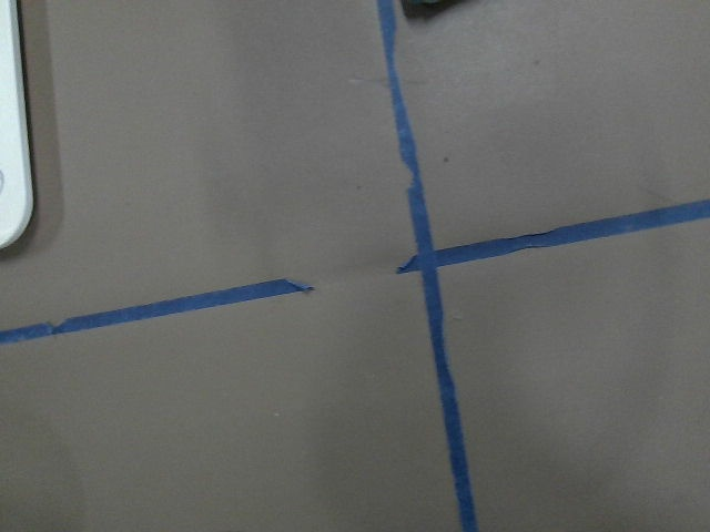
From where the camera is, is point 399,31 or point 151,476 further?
point 151,476

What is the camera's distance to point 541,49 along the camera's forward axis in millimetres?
294

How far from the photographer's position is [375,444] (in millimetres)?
315

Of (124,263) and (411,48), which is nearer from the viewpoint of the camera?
(411,48)

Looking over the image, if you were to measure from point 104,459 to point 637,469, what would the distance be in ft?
1.109

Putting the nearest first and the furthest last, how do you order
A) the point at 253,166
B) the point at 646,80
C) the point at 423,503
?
the point at 646,80 < the point at 423,503 < the point at 253,166

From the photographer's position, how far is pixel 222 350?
1.101 ft

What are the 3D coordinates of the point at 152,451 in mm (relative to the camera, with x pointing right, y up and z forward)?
(-138, -127, 346)

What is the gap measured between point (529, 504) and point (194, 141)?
1.003 ft

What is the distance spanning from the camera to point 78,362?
0.359m

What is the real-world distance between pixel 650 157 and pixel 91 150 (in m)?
0.354

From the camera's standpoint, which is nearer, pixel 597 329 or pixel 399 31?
pixel 597 329

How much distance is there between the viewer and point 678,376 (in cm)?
27.9

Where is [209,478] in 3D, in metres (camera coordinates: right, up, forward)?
(-0.097, -0.141, 0.338)

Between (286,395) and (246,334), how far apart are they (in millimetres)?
47

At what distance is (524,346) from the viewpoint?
0.297 metres

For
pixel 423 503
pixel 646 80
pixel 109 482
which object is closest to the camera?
pixel 646 80

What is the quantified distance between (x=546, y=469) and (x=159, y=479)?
9.79 inches

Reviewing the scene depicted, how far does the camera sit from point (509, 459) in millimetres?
298

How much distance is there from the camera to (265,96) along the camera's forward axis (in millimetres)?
329

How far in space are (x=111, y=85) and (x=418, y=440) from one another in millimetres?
311

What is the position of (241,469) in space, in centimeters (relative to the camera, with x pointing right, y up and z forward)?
(-7.5, -13.3, 33.3)

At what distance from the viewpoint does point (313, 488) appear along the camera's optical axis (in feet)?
1.059
